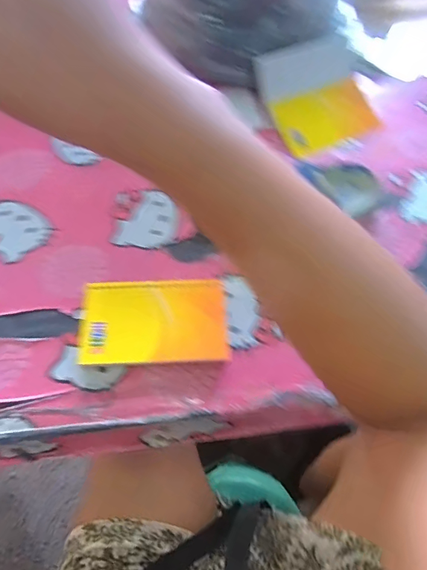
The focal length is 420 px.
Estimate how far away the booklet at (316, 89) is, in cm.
52.5
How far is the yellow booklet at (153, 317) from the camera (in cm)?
38.5
